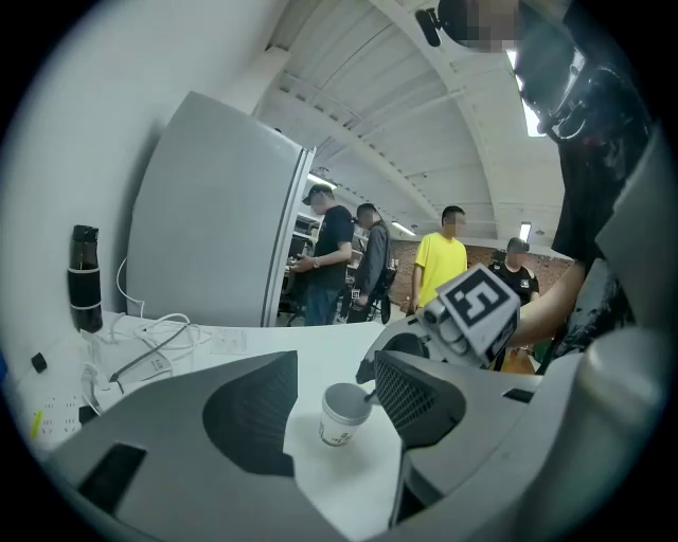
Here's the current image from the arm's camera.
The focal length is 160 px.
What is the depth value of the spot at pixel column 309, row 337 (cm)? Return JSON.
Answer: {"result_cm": 56.0}
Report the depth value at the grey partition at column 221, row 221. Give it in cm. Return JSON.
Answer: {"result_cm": 45.0}
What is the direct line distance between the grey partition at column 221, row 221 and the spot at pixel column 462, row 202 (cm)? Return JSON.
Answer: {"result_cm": 398.3}
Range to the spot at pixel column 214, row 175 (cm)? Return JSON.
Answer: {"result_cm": 39.3}
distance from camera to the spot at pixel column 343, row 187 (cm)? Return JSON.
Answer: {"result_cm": 364.8}
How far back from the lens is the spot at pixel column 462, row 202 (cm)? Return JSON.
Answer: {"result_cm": 272.0}
